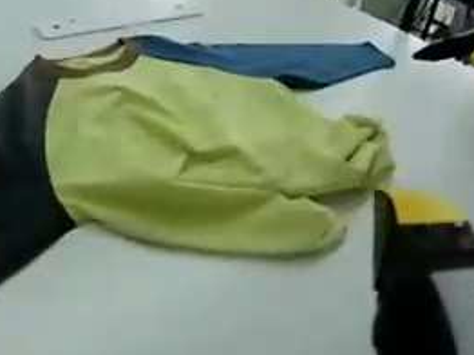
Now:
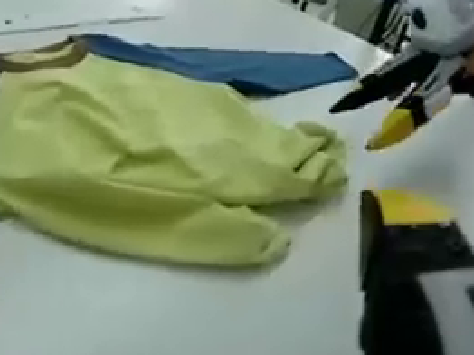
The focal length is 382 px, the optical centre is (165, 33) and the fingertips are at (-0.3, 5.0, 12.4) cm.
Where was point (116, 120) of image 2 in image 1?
[176, 121]
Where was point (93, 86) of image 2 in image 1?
[149, 88]
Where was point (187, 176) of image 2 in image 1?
[249, 172]
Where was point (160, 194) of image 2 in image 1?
[226, 191]
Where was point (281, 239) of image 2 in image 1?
[338, 226]
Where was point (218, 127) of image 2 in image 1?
[272, 123]
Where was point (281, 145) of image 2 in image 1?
[331, 137]
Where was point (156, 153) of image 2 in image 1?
[218, 151]
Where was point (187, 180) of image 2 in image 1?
[250, 175]
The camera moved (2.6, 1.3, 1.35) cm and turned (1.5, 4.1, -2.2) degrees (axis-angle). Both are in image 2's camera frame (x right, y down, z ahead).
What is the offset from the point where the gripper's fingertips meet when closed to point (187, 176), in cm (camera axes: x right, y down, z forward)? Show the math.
In image 1: (249, 172)
Lens distortion: too large to triangulate
Depth by eye ≈ 26.6 cm
Right of the camera ≈ 1.6 cm
Down from the camera ≈ 10.5 cm
Offset = (right, down, depth) − fingertips = (1.6, 10.5, 26.6) − (-0.3, 5.0, 12.4) = (1.9, 5.5, 14.2) cm
Is that point where the fingertips would close? no
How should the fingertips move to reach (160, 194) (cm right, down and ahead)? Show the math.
In image 1: (226, 191)
Lens distortion: too large to triangulate
Depth by eye ≈ 23.8 cm
Right of the camera ≈ -0.4 cm
Down from the camera ≈ 10.7 cm
Offset = (right, down, depth) − fingertips = (-0.4, 10.7, 23.8) − (-0.3, 5.0, 12.4) = (-0.1, 5.7, 11.4) cm
Is that point where the fingertips would close? no
